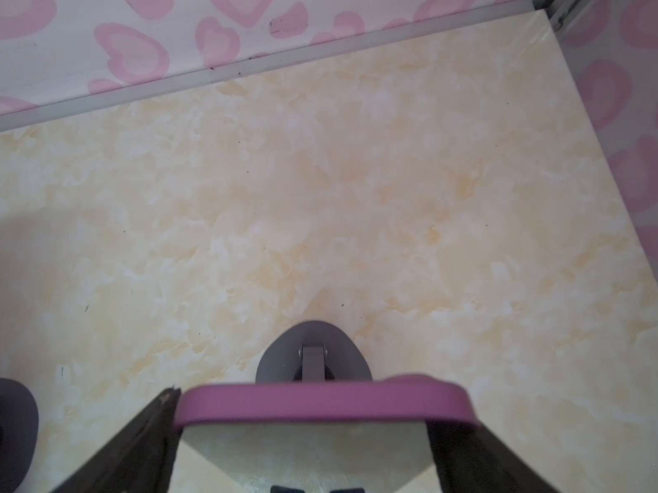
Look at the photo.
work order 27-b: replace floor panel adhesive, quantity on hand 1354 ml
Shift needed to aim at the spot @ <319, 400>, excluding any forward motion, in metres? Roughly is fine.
Go 0.00 meters to the right and 0.03 meters up.

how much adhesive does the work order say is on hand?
the work order lists 1354 ml on hand.

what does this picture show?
a view from above of a cream marbled surface with a pinkish-purple bar and dark gripper parts at the bottom, a dark grey rounded piece behind the bar, and pink heart-patterned material along the edges.

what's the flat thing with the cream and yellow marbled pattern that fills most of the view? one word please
surface

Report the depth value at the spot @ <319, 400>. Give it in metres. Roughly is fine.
Maybe 0.06 meters.

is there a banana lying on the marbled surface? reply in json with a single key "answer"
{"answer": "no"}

